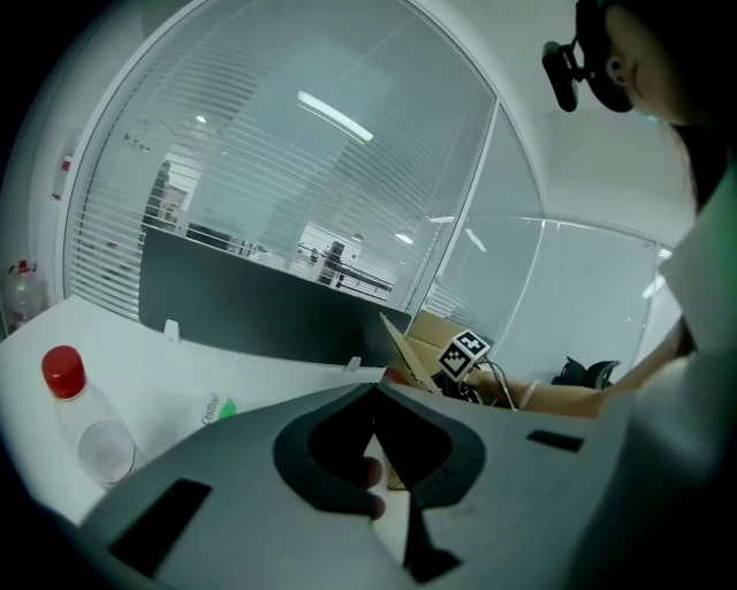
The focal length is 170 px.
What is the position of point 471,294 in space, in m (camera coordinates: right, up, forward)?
(0.557, 0.004, 0.886)

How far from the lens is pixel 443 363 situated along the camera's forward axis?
1.060 ft

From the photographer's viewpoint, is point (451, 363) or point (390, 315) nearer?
point (451, 363)

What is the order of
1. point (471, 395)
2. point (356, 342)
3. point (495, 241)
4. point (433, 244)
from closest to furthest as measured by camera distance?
point (471, 395)
point (356, 342)
point (433, 244)
point (495, 241)

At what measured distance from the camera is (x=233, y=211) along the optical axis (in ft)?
1.11

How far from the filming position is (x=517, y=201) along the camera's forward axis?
89.6 centimetres

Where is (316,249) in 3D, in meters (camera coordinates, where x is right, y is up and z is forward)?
(-0.158, 0.131, 0.475)

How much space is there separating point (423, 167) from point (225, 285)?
700mm

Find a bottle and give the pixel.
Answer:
(78, 413)

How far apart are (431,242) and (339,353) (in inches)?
20.94

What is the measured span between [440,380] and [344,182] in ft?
1.86

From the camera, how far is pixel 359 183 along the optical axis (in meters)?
0.46

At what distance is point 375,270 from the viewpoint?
22.95 inches

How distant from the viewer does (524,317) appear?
130.3 cm

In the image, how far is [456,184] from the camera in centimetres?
61.3

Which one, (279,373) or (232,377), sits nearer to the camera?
(232,377)

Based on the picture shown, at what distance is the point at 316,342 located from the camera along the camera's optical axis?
1.582 ft

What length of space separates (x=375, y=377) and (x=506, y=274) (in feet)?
3.80
